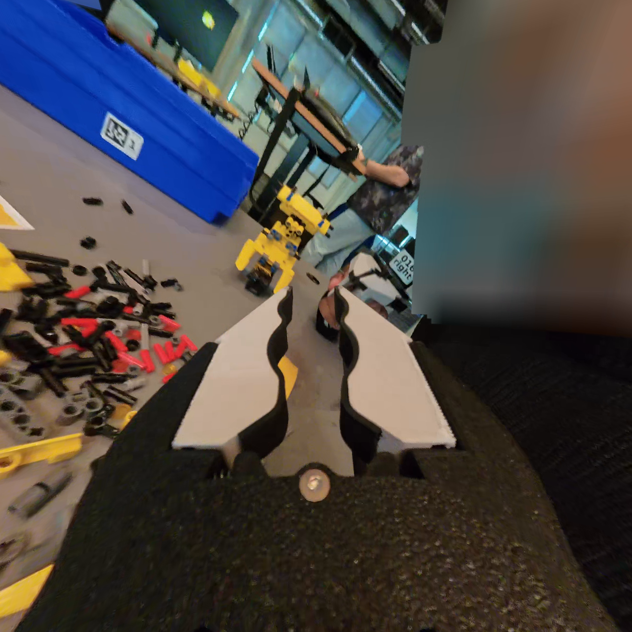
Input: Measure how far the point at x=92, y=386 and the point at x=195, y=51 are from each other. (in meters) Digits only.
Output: 6.479
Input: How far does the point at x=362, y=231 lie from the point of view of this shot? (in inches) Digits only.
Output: 71.7
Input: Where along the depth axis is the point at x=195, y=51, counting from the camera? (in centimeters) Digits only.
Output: 443.1
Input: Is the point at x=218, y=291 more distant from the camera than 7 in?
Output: yes
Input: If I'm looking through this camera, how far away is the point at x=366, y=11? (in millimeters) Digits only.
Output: 3732
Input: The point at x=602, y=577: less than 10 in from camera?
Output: yes
